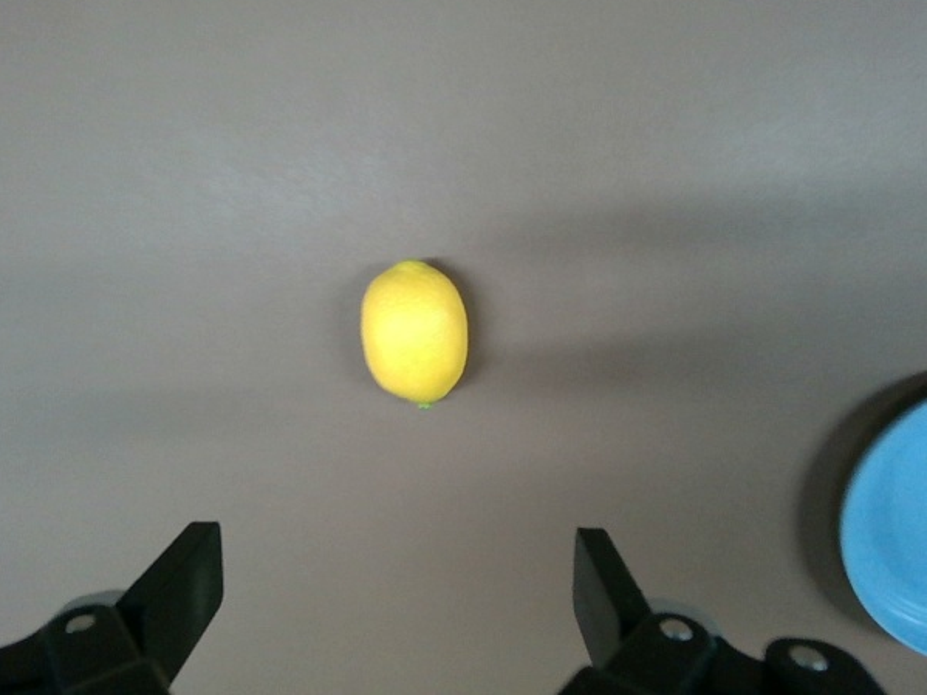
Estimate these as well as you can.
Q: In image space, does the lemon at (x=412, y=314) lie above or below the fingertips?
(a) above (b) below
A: a
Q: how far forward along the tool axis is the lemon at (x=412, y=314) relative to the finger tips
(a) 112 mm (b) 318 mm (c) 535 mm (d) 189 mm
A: d
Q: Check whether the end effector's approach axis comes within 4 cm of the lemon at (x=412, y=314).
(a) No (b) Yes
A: a
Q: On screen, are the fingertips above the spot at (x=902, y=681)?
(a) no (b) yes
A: b
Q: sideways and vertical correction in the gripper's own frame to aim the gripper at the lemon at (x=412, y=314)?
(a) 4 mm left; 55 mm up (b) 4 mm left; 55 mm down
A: a
